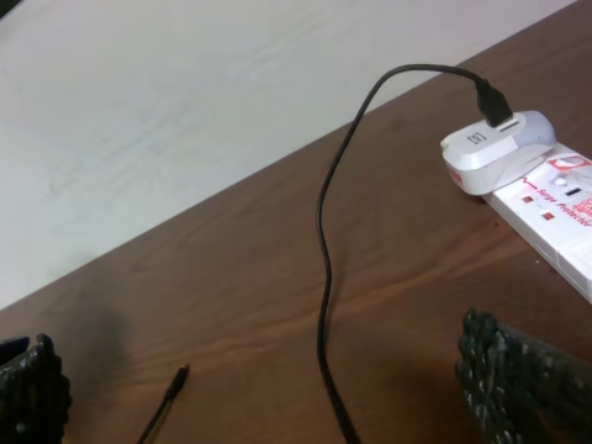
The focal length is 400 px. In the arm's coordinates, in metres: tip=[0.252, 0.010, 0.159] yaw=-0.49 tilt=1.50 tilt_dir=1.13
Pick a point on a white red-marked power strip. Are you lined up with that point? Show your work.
White red-marked power strip: pixel (570, 205)
Going straight down, the gripper lands: below the image
Offset right in the image: about 0.155 m
Offset up in the image: about 0.156 m
Image right, in the arm's axes = (cos(yaw), sin(yaw)) = (cos(-0.49), sin(-0.49)) = (0.882, -0.471)
Image up, in the arm's axes = (-sin(yaw), cos(yaw)) = (0.471, 0.882)
Move = offset right * image right + offset up * image up = 0.155 * (0.882, -0.471) + 0.156 * (0.471, 0.882) = (0.210, 0.065) m
Target = tip + move = (0.252, 0.010) + (0.210, 0.065) = (0.462, 0.075) m
Distance to move = sqrt(0.210^2 + 0.065^2) = 0.220 m
Lined up (within 0.02 m)? 0.220 >= 0.02, so no
